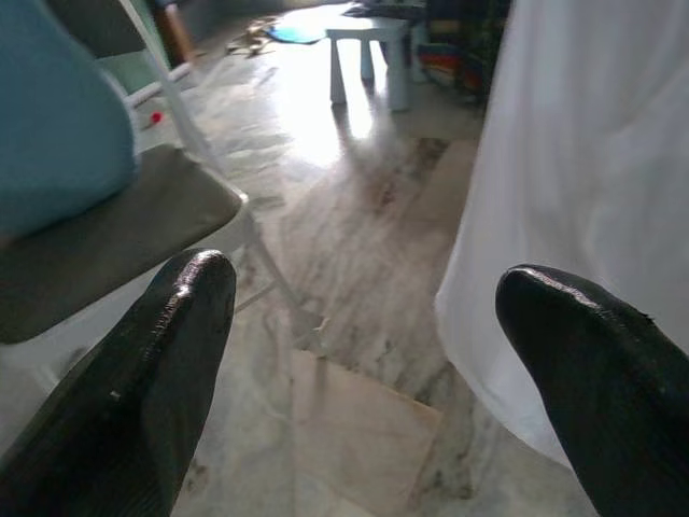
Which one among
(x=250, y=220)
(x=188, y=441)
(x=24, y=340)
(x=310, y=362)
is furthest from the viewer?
(x=310, y=362)

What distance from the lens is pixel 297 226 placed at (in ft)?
3.854

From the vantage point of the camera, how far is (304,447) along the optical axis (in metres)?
0.785

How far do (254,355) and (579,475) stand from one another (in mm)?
894

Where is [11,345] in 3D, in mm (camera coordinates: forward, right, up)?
(478, -370, -98)

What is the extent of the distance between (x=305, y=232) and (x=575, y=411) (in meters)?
1.093

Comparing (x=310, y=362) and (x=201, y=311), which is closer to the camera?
(x=201, y=311)

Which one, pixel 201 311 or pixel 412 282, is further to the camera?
pixel 412 282

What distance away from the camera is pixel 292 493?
738 millimetres

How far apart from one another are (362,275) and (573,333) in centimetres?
94.3

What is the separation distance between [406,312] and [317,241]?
0.322m

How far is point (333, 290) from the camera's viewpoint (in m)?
1.001

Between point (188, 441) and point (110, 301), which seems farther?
point (110, 301)

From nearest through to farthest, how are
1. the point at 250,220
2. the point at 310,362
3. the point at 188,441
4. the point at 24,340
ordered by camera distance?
the point at 188,441 → the point at 24,340 → the point at 250,220 → the point at 310,362

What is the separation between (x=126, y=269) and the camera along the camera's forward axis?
1.780 feet

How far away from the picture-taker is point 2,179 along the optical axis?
0.593 metres

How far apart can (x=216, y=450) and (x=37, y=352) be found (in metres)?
0.418

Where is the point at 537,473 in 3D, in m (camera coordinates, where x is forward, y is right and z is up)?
(0.681, 0.299, -0.341)

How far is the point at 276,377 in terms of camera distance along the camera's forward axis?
2.886 feet

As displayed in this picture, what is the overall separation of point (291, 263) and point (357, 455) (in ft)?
1.604

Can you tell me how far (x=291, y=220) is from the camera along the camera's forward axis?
1.201 m

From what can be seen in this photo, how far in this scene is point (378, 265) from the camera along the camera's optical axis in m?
1.029

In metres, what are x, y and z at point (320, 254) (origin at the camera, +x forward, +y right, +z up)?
(1.088, -0.067, 0.005)
